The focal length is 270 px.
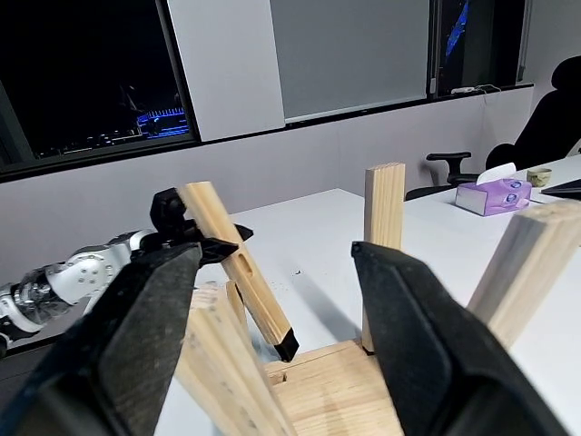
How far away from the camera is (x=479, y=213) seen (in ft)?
2.15

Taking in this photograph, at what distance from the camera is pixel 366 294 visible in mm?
87

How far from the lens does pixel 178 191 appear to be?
284 millimetres

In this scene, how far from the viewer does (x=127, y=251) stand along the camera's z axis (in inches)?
13.65

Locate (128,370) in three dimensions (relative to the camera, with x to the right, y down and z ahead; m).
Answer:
(-0.033, 0.029, 0.059)

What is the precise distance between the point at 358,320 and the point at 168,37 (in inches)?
54.63

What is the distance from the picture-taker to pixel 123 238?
354mm

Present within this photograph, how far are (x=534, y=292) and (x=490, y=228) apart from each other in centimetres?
52.9

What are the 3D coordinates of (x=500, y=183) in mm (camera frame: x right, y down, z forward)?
(503, -118, 642)

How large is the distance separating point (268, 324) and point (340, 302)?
169 mm

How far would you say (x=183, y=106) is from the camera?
129.2 cm

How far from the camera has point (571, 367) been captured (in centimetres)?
28.5

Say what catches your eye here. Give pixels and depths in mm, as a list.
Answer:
- loose leg (242, 277): 299 mm

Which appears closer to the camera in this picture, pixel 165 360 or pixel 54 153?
pixel 165 360

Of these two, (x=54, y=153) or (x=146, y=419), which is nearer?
(x=146, y=419)

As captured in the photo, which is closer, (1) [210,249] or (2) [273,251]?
(1) [210,249]

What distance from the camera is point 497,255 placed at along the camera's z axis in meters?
0.15

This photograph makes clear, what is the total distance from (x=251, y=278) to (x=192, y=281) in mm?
211
